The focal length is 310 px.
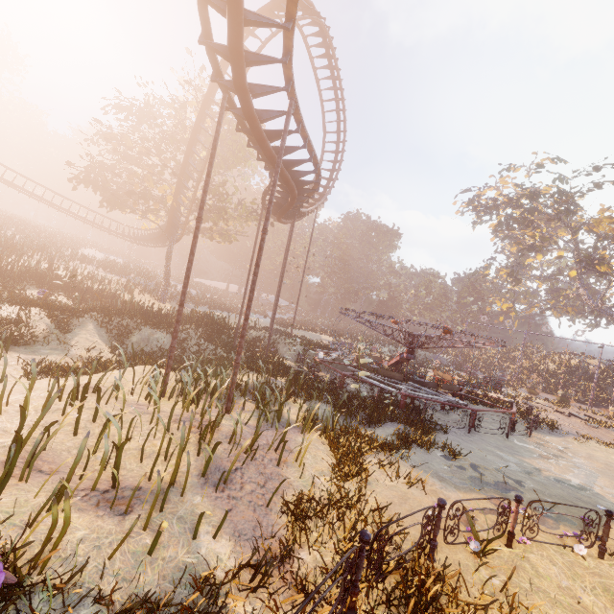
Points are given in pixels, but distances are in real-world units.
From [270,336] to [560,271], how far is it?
61946 millimetres

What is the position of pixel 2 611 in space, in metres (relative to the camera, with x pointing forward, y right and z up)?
(2.77, -2.75, -2.75)

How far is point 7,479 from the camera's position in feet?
12.6

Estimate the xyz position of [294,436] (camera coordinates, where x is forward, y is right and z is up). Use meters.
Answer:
(9.07, -0.38, -3.81)

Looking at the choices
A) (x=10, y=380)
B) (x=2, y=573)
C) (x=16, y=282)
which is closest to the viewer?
(x=2, y=573)

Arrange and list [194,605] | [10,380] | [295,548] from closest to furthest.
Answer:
[194,605], [295,548], [10,380]

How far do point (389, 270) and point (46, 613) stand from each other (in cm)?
7395

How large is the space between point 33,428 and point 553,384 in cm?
4404

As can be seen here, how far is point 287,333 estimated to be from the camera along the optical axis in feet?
94.0

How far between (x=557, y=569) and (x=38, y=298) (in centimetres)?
2172

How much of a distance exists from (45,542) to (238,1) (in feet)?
30.5

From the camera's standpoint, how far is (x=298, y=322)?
47781mm

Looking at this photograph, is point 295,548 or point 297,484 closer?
point 295,548

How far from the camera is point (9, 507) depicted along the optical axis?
378 centimetres

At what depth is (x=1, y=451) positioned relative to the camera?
4.89 m

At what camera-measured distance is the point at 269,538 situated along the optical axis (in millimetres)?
4996

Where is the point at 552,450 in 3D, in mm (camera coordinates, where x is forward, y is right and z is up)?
(12977, 10361, -6062)

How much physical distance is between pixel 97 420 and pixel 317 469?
511cm

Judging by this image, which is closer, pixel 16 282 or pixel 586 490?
pixel 586 490

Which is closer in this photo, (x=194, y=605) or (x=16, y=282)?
(x=194, y=605)

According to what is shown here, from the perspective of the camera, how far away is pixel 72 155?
261 feet

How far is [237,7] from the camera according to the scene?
6.30 m

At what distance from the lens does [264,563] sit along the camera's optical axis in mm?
4602
